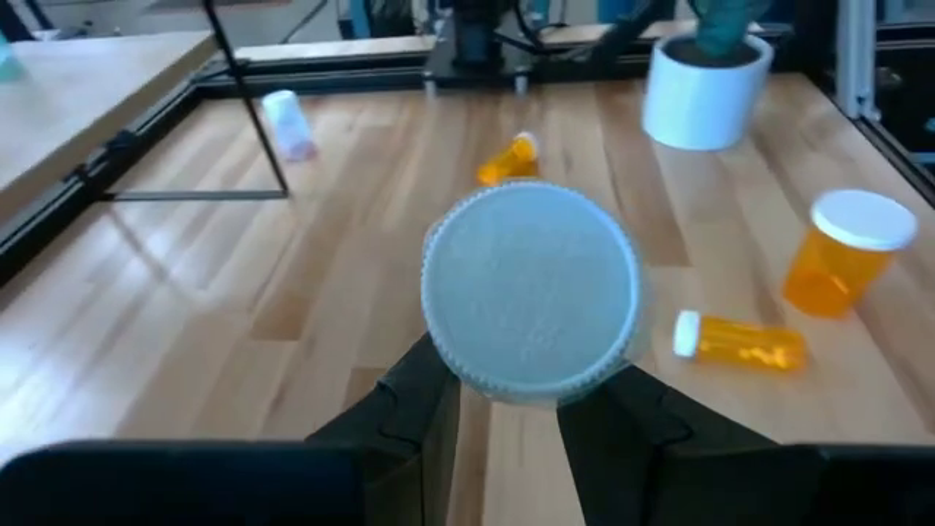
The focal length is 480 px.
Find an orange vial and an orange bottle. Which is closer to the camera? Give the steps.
Orange vial: pixel (712, 338), depth: about 26.9 cm
Orange bottle: pixel (514, 162), depth: about 42.6 cm
Comparison: 26.9 < 42.6
Closer: orange vial
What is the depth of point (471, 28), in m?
0.54
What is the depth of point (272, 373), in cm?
30.5
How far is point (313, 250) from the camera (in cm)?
38.7
